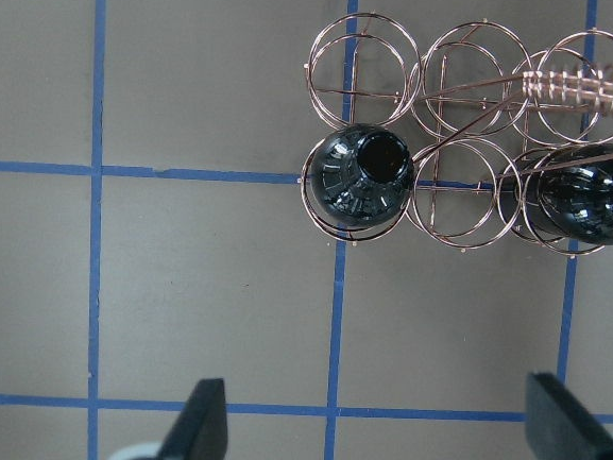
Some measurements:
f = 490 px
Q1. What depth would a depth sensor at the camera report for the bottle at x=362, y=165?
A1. ~237 mm

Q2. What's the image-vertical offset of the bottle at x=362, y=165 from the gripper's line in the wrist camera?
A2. 71 mm up

